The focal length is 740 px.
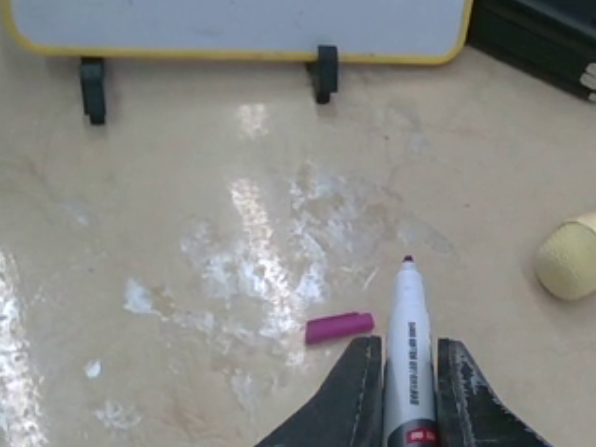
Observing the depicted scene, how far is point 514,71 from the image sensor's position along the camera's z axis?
1.805 ft

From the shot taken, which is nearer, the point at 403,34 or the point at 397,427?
the point at 397,427

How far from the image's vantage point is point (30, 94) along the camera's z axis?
0.515 meters

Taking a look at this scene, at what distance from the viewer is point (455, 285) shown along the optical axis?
46.1 centimetres

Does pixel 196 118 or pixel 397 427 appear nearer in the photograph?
pixel 397 427

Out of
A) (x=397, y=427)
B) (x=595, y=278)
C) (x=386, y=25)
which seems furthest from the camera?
(x=386, y=25)

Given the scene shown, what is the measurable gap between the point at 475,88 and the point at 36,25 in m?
0.295

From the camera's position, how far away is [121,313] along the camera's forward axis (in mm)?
445

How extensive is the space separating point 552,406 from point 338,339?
13.7cm

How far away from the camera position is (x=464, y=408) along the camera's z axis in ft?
0.325

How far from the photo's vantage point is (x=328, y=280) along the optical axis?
1.508 ft

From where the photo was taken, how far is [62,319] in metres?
0.442

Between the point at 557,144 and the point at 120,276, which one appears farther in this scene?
the point at 557,144

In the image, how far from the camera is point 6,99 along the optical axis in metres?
0.513

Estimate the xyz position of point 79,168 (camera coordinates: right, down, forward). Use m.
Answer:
(-0.135, -0.034, 0.490)

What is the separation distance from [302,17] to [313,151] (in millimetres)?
90

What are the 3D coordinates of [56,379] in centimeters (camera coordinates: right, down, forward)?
(-13.1, 8.6, 42.5)

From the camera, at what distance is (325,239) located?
47.4 centimetres

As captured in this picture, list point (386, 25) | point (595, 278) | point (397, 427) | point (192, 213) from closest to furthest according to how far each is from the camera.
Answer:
point (397, 427), point (595, 278), point (192, 213), point (386, 25)

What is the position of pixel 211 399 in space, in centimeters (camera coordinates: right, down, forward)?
(-4.8, 10.0, 42.1)

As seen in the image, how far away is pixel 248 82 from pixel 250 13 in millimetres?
50

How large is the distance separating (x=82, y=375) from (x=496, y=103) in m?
0.335

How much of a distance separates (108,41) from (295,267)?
0.187 metres
